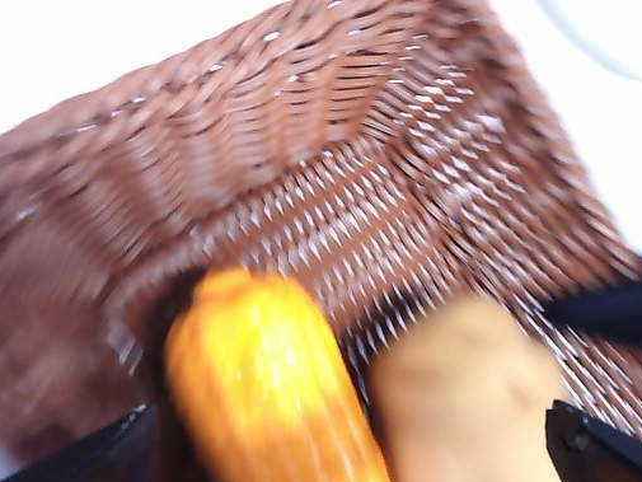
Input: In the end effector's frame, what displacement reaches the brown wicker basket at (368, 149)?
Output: 0.6 cm right, 4.8 cm up and 14.0 cm forward
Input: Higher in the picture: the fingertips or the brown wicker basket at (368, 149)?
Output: the brown wicker basket at (368, 149)
